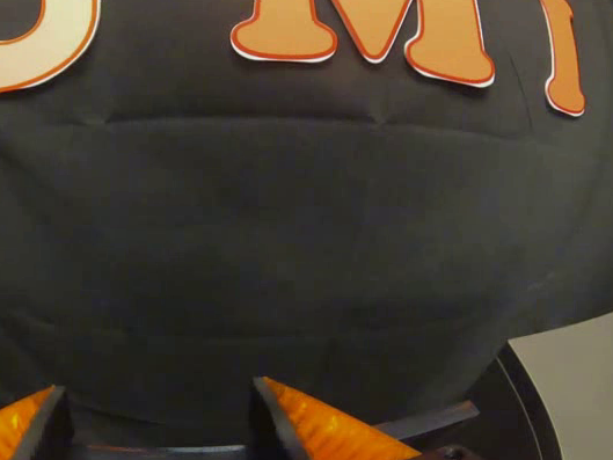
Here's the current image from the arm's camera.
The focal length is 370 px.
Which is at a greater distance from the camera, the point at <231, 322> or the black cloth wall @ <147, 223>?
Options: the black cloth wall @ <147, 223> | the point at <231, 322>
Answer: the point at <231, 322>
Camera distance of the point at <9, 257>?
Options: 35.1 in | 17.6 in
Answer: 17.6 in
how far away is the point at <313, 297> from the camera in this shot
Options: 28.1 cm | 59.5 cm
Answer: 59.5 cm
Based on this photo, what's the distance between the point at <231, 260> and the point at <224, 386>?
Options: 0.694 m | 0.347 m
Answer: 0.347 m
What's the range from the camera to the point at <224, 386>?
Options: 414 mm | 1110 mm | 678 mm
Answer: 678 mm
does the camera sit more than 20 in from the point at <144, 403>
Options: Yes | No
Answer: Yes
